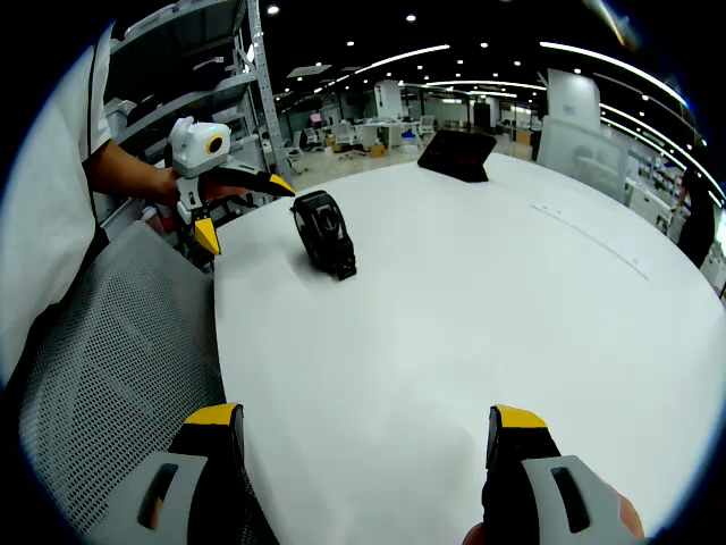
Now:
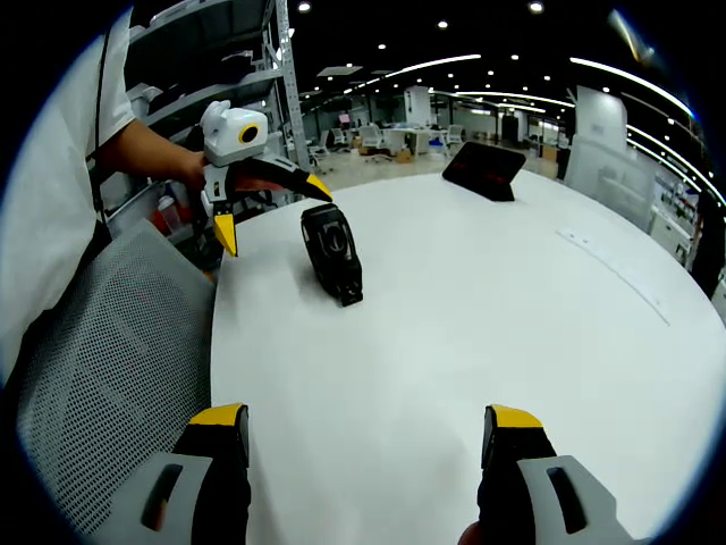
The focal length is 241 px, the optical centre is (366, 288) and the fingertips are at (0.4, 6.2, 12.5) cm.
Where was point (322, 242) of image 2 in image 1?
[316, 223]
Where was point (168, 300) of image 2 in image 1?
[169, 296]
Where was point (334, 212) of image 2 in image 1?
[324, 197]
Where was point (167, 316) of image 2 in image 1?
[169, 312]
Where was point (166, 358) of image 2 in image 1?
[170, 352]
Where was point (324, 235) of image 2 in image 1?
[318, 217]
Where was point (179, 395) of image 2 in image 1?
[188, 387]
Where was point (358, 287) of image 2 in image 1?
[352, 262]
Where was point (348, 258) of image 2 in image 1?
[340, 236]
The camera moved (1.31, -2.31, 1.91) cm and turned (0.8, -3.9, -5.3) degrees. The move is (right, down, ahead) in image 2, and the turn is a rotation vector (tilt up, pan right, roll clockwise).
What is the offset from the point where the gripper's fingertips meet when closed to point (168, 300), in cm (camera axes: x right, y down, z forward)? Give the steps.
In image 1: (169, 296)
Lens distortion: too large to triangulate
Estimated depth ≈ 21.4 cm
Right of the camera ≈ -23.4 cm
Down from the camera ≈ 1.4 cm
From the fingertips = (right, down, depth) - fingertips = (-23.4, 1.4, 21.4) - (0.4, 6.2, 12.5) = (-23.8, -4.8, 8.9) cm
Would closing now pinch that exact spot? no
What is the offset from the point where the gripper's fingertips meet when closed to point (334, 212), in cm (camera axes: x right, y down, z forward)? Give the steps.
In image 1: (324, 197)
Lens distortion: small
With the camera's turn undone = (324, 197) rotated by (-0.8, 3.9, 5.3) degrees = (349, 199)
Parallax in x = 349 - 334 = 15 px
Pixels from centre = 349 - 366 = -17 px
Depth = (focal length × move right - pixels from centre × move ahead) / parallax = (241 × 1.31 - (-17) × 1.91) / 15 = (315.71 - (-32.47)) / 15 = 348.18 / 15 = 23.2 cm
Right of the camera ≈ -3.2 cm
Down from the camera ≈ -7.6 cm
From the fingertips = (right, down, depth) - fingertips = (-3.2, -7.6, 23.2) - (0.4, 6.2, 12.5) = (-3.6, -13.8, 10.7) cm
Would closing now pinch that exact spot? no
